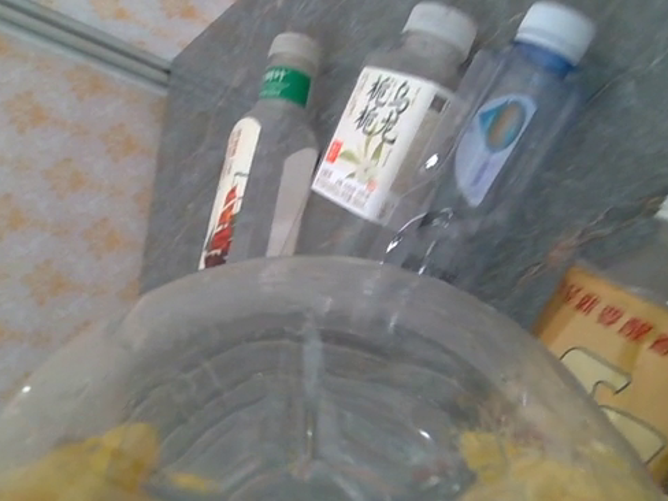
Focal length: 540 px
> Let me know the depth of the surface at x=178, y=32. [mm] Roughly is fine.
704 mm from the camera.
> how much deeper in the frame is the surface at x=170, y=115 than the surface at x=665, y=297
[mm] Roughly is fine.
Around 532 mm deeper.
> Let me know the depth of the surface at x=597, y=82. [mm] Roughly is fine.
265 mm, roughly.
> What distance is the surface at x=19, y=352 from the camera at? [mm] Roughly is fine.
Approximately 636 mm.
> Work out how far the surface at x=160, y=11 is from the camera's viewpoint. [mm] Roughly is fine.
Roughly 665 mm.
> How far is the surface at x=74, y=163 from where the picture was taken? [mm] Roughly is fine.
Its depth is about 704 mm.
